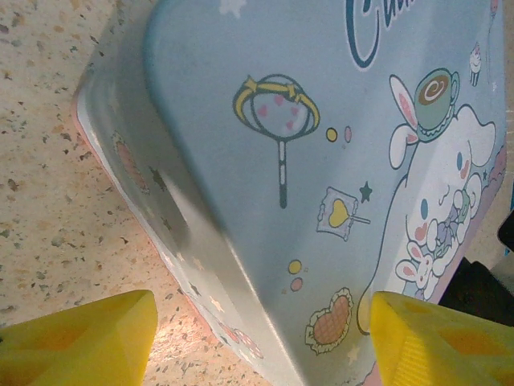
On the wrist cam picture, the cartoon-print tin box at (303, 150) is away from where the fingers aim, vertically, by five centimetres up.
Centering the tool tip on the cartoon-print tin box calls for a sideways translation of one centimetre right.
